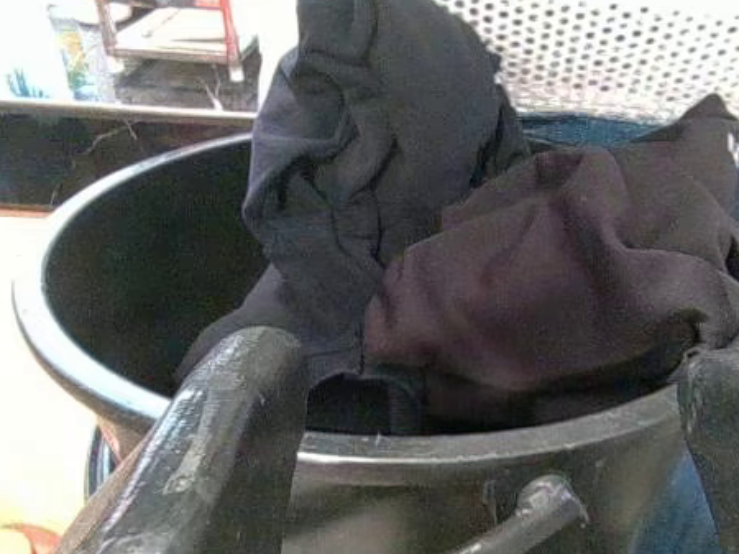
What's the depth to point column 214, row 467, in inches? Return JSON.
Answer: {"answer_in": 2.6}
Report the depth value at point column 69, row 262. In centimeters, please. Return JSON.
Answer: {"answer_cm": 28.4}
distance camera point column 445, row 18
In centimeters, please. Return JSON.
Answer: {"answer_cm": 30.9}
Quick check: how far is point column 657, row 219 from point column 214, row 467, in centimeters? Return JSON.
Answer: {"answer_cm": 21.5}
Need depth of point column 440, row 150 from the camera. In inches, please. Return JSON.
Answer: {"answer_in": 12.2}
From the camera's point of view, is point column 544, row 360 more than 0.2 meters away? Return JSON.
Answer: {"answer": true}
